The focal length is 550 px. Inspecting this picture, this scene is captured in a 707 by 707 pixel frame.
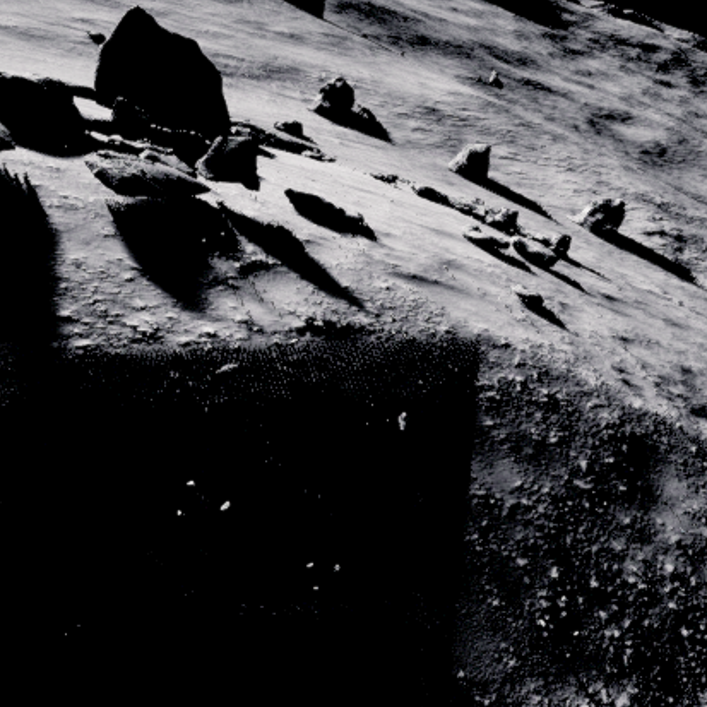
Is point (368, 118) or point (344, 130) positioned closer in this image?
point (344, 130)

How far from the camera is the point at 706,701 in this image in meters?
3.54

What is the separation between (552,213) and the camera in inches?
1348

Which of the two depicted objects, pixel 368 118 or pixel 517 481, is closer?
pixel 517 481

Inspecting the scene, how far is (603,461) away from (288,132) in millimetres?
27723

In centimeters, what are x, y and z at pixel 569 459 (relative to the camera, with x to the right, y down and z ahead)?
(197, 97, 489)

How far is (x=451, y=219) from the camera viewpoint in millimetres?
13385

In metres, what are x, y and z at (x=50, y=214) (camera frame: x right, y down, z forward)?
(-2.46, -1.12, 4.60)

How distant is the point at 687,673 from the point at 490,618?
5.10ft

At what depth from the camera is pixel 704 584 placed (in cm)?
439

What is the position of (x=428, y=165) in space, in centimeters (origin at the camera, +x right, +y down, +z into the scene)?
(474, -1164, 3471)

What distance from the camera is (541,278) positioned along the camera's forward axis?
1077cm

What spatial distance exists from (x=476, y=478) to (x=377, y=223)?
5691 mm

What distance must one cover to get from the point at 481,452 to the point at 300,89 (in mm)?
45663

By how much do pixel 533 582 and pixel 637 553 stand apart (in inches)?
47.2

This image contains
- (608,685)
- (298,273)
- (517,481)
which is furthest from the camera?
(298,273)

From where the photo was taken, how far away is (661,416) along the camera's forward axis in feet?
19.6

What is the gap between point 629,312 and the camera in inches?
451

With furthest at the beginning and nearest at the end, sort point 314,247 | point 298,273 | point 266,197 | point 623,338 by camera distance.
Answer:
point 623,338 > point 266,197 > point 314,247 > point 298,273

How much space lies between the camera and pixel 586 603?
383 cm

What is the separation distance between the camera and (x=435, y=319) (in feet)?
18.5

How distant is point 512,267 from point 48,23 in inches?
1659

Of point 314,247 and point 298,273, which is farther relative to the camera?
point 314,247
